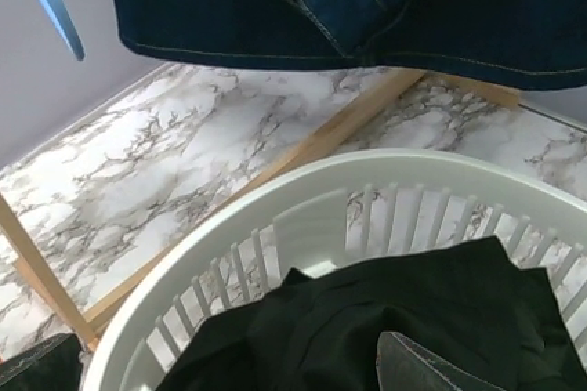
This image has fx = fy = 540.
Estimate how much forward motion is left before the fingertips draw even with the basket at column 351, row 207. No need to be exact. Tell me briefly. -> 28cm from the fingertips.
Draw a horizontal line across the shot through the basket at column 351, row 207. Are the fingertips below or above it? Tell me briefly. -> The fingertips appear below the basket at column 351, row 207 in the shot.
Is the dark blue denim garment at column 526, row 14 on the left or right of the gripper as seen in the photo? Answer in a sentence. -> The answer is right.
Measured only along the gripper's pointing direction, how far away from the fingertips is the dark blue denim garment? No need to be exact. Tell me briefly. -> Approx. 30cm.
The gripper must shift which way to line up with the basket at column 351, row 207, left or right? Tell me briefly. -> right
